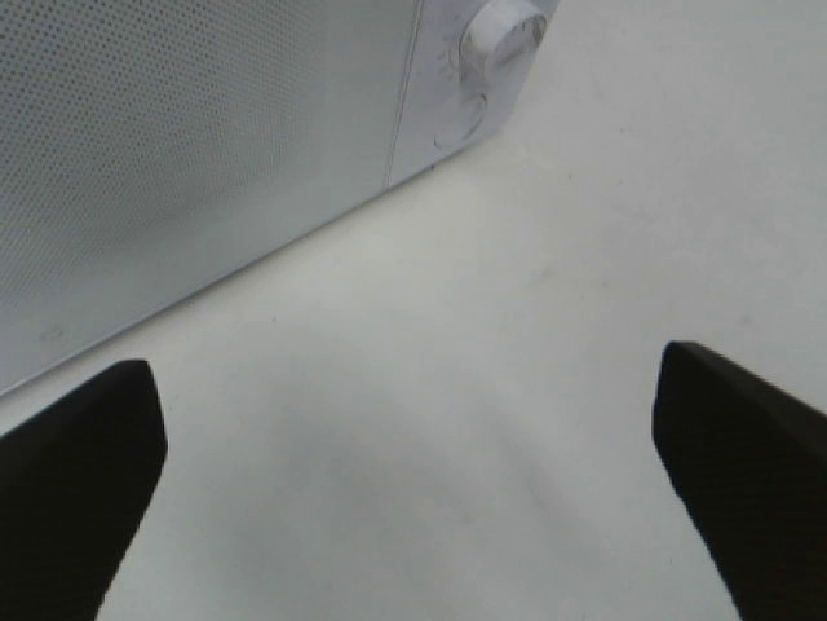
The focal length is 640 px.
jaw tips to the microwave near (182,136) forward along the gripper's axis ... 11.2 centimeters.
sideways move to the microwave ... Left 7.3 centimeters.
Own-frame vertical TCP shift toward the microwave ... Up.
